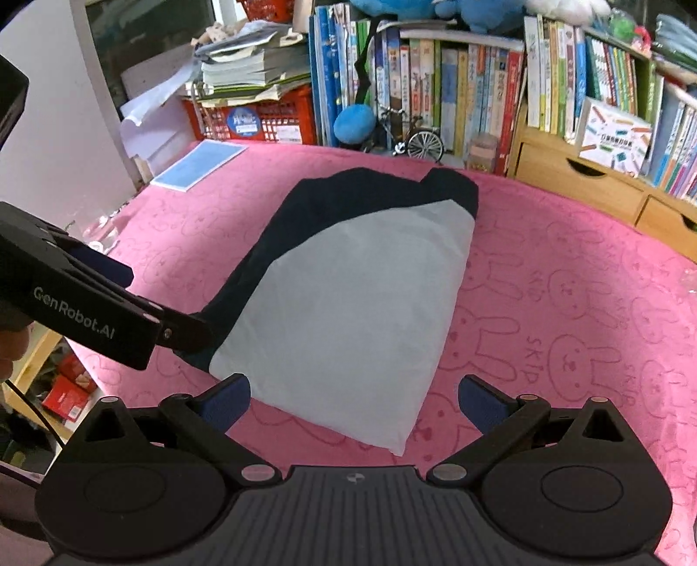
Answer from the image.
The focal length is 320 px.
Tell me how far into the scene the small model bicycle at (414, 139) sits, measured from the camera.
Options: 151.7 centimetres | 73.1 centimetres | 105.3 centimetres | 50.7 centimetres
50.7 centimetres
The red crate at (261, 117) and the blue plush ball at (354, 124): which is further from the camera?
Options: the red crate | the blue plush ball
the red crate
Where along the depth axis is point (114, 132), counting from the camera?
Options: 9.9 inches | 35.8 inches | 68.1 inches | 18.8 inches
18.8 inches
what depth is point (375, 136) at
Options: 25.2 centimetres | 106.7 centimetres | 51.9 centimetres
51.9 centimetres
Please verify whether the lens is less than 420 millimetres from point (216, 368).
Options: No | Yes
Yes
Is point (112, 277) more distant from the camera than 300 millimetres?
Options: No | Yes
No
